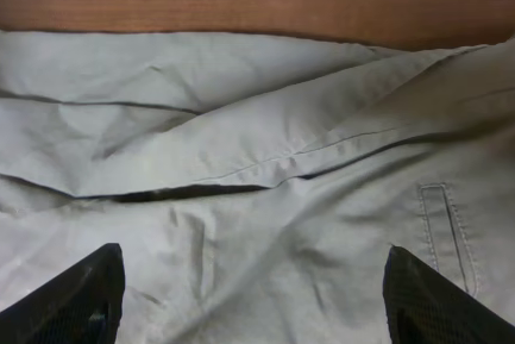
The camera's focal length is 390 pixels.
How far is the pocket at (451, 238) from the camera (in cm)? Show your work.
Real span ≈ 2.0 cm
Edge pixels: (429, 243), (464, 236)
Span in the image = √((464 - 429)² + (243 - 236)²) = 36 px
Distance = focal length × real span / span in the image = 390 × 2.0 / 36 = 21.7 cm
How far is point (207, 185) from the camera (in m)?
0.274
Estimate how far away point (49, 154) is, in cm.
30.9
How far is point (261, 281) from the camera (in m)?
0.250
